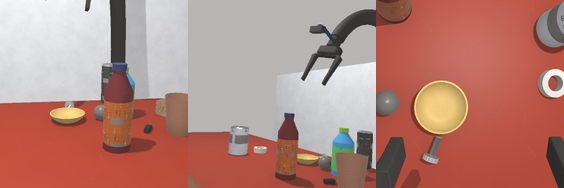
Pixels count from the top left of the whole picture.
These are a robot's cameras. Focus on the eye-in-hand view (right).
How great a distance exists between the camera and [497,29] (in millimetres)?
495

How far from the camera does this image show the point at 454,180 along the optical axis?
48.2cm

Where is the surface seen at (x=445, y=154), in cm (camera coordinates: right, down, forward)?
(-4.6, 11.4, 47.8)

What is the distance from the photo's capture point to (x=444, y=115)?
472 mm

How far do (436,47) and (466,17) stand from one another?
0.081 meters

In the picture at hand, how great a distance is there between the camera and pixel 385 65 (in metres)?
0.455

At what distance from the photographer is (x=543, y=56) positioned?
1.691 ft

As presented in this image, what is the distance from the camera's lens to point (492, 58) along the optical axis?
49.4cm

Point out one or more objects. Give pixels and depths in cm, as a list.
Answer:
- ball (386,102): 41.4 cm
- bowl (441,107): 47.1 cm
- bolt (433,152): 45.5 cm

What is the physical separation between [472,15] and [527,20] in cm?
11.3

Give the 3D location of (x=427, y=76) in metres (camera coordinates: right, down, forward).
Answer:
(-0.078, -0.033, 0.470)

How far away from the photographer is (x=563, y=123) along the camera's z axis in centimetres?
52.6

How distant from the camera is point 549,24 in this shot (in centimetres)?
45.8
